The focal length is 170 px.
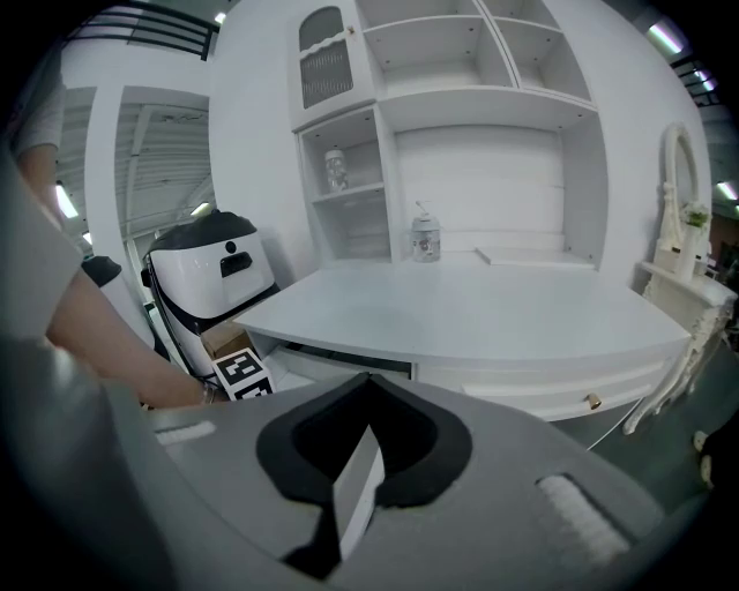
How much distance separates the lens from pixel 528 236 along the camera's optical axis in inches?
20.60

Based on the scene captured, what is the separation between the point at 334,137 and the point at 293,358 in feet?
2.391

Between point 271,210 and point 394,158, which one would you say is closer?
point 394,158

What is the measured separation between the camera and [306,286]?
0.480 metres

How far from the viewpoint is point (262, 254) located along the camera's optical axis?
2.628 feet

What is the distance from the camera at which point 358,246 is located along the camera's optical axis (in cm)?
79.0

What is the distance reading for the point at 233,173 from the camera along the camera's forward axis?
0.853m

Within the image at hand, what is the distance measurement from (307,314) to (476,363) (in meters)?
0.297

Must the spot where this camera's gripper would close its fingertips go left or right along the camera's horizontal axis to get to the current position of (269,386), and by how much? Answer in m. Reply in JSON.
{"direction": "left", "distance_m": 0.139}

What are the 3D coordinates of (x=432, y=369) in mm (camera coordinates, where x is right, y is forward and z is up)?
(80, 206, -102)

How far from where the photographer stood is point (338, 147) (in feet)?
1.915

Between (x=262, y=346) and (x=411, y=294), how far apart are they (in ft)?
1.271

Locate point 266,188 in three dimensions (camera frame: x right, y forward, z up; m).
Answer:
(-0.594, 0.823, 0.584)

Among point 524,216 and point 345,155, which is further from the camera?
point 345,155

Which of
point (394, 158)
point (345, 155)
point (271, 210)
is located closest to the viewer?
point (394, 158)

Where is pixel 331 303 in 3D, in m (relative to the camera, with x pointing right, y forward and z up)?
(-0.082, 0.366, -0.025)

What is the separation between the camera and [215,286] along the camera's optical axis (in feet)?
1.806

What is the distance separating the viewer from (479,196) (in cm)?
54.5

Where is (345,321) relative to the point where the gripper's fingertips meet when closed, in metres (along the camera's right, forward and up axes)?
(-0.035, 0.189, 0.001)

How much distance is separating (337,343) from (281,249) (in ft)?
3.050

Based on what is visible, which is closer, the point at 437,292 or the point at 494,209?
the point at 437,292

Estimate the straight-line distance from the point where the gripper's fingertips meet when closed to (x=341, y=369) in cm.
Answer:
27.7

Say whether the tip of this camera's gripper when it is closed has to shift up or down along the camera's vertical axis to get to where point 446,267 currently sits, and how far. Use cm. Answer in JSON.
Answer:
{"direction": "up", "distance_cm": 12.3}

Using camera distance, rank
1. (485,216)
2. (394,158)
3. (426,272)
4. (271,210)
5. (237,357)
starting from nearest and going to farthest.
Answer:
1. (237,357)
2. (426,272)
3. (394,158)
4. (485,216)
5. (271,210)

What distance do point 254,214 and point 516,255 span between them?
1.347 m

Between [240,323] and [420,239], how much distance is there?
53.8 centimetres

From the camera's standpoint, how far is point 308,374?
41.1cm
